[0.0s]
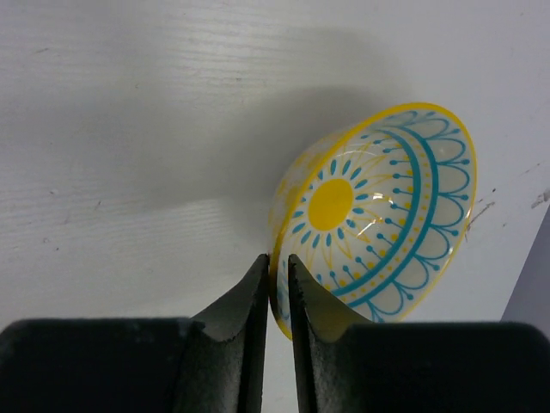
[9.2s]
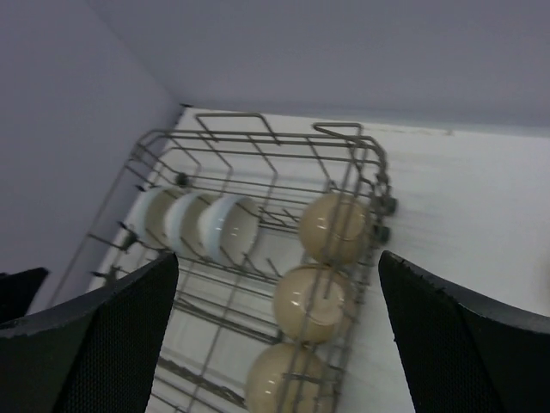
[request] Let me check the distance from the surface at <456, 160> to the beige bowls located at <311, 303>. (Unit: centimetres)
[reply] About 34.6 cm.
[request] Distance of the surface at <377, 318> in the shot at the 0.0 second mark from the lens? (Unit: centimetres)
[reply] About 7.9 cm.
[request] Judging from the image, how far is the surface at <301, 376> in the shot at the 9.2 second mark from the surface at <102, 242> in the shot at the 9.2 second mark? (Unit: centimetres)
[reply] About 64.3 cm.
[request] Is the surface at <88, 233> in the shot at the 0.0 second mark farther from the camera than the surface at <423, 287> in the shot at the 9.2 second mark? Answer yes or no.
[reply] Yes.
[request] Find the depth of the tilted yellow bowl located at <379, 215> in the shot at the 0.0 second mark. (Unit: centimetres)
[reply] About 20.4 cm.
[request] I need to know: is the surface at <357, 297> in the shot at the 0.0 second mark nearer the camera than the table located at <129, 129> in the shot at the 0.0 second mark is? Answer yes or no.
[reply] No.
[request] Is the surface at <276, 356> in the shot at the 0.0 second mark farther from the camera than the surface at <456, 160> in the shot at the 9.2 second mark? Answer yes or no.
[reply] No.
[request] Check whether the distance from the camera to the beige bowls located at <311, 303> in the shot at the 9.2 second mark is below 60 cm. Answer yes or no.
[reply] Yes.
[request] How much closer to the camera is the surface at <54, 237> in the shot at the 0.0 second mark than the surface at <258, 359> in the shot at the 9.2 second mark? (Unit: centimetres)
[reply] 29.3 cm.
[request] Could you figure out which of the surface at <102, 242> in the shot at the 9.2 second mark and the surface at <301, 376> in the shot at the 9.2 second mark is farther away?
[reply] The surface at <102, 242> in the shot at the 9.2 second mark.
